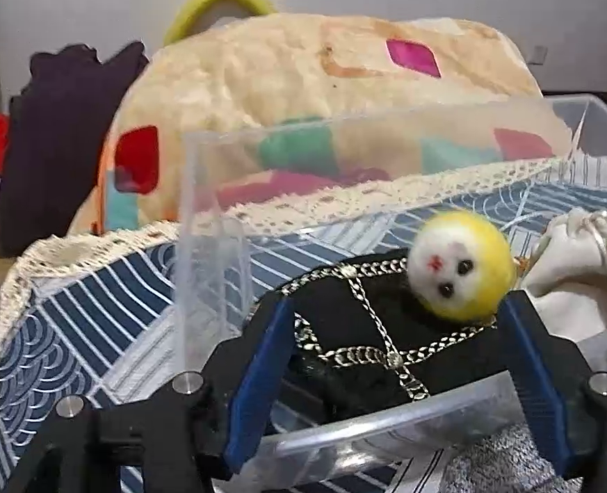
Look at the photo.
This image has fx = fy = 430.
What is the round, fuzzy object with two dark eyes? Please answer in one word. Ball
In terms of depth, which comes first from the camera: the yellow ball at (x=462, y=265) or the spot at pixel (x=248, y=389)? the spot at pixel (x=248, y=389)
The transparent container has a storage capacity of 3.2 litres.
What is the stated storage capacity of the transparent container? 3.2 litres
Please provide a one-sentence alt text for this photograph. A gripper is positioned over a transparent container holding a fuzzy ball with a small face and a black item with metallic chains.
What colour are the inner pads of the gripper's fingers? Blue
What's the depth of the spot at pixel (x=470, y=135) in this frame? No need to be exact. about 9 in
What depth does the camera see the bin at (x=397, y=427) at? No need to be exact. about 4 in
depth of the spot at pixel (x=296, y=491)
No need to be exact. about 6 in
